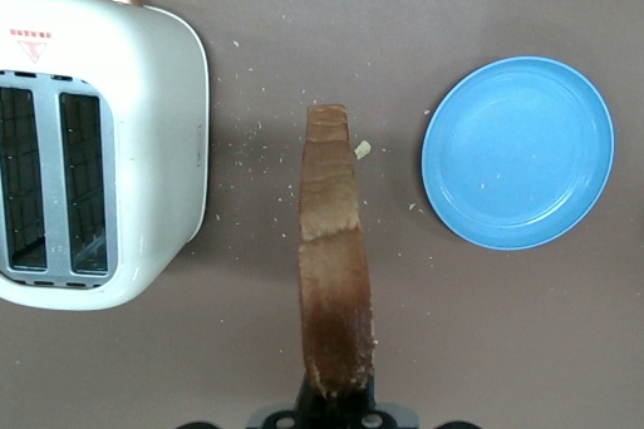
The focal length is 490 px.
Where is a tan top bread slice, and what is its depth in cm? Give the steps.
Pixel: (334, 276)
Endpoints: (299, 253), (364, 249)
Apparent size = √((364 - 299)² + (253 - 249)²) = 65 px
Physical size ≈ 1.8 cm
Distance from the camera = focal length × physical size / apparent size = 490 × 1.8 / 65 = 13.6 cm
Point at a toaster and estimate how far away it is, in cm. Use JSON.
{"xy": [85, 87], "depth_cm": 31.1}
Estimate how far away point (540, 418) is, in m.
0.613
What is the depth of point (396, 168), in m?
0.507
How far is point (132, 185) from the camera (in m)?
0.328
